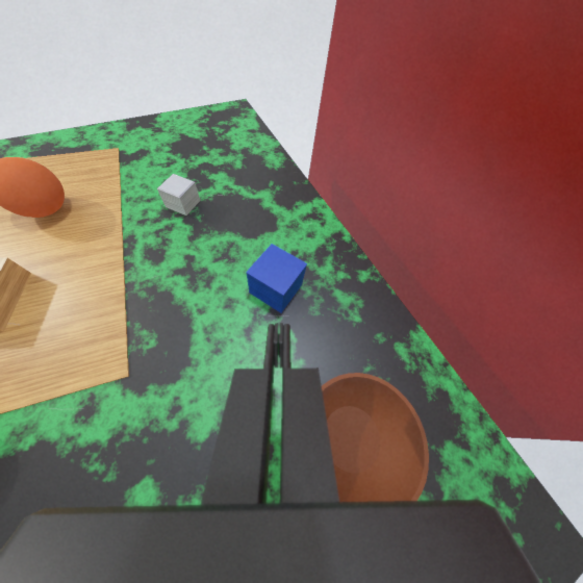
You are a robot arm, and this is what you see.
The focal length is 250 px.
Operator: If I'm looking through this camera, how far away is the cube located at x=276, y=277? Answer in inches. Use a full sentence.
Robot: The camera sees the cube located at x=276, y=277 at a depth of 8.7 inches.
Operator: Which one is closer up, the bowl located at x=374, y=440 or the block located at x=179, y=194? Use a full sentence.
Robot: In the depth comparison of the bowl located at x=374, y=440 and the block located at x=179, y=194, the closer one is the bowl.
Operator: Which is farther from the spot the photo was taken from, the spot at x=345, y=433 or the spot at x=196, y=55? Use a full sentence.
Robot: Of the spot at x=345, y=433 and the spot at x=196, y=55, the one farther from the camera is the spot at x=196, y=55.
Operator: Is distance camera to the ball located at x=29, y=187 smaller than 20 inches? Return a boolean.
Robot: true
